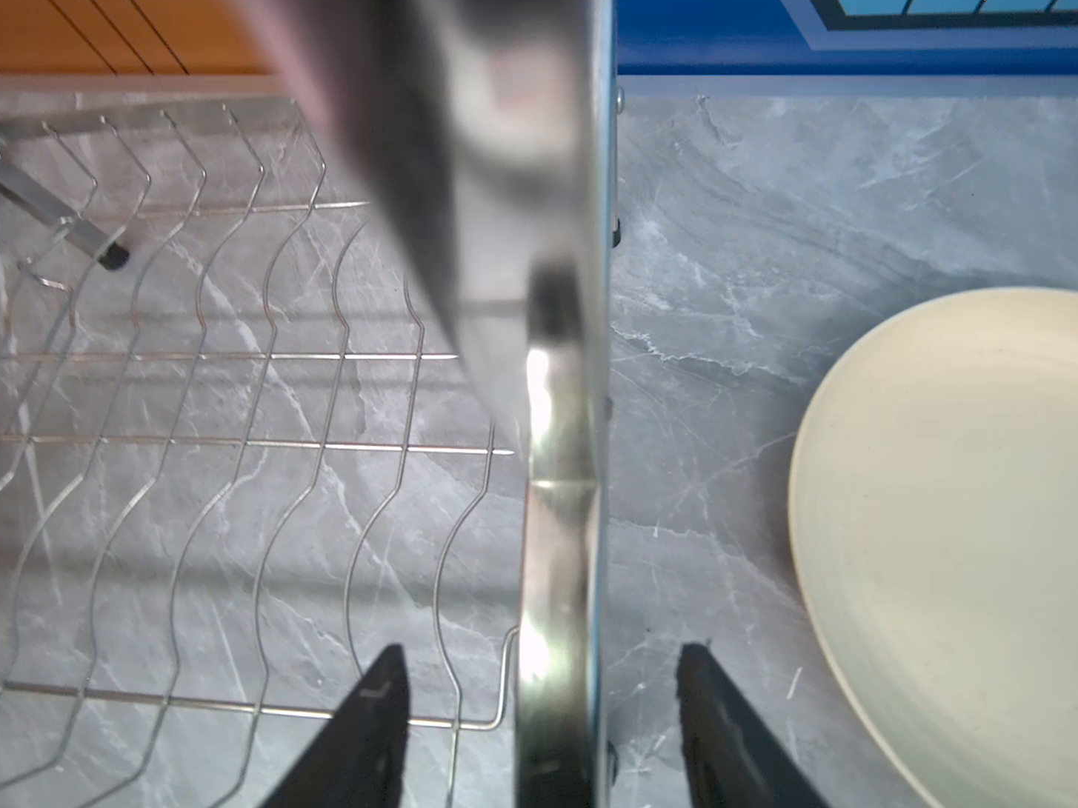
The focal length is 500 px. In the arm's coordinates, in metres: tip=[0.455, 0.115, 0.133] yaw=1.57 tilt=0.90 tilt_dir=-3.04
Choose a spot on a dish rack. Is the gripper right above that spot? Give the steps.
Dish rack: pixel (216, 496)
Where the gripper would land: (538, 670)
Offset right in the image ≈ -0.175 m
Offset up in the image ≈ 0.064 m
Image right, in the arm's axes = (cos(yaw), sin(yaw)) = (cos(1.57), sin(1.57)) = (0.001, 1.000)
Image up, in the arm's axes = (-sin(yaw), cos(yaw)) = (-1.000, 0.001)
Move = offset right × image right + offset up × image up = -0.175 × (0.001, 1.000) + 0.064 × (-1.000, 0.001) = (-0.064, -0.175) m
Target = tip + move = (0.455, 0.115) + (-0.064, -0.175) = (0.391, -0.060) m
Length of the move = √((-0.064)² + (-0.175)²) = 0.186 m
Lined up (within 0.02 m)? 0.186 ≥ 0.02, so no
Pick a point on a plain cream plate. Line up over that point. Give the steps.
Plain cream plate: pixel (1031, 483)
Where the gripper would land: (538, 670)
Offset right in the image ≈ 0.183 m
Offset up in the image ≈ 0.054 m
Image right, in the arm's axes = (cos(yaw), sin(yaw)) = (cos(1.57), sin(1.57)) = (0.001, 1.000)
Image up, in the arm's axes = (-sin(yaw), cos(yaw)) = (-1.000, 0.001)
Move = offset right × image right + offset up × image up = 0.183 × (0.001, 1.000) + 0.054 × (-1.000, 0.001) = (-0.054, 0.183) m
Target = tip + move = (0.455, 0.115) + (-0.054, 0.183) = (0.401, 0.298) m
Length of the move = √((-0.054)² + 0.183²) = 0.191 m
Lined up before moving (within 0.02 m)? 0.191 ≥ 0.02, so no
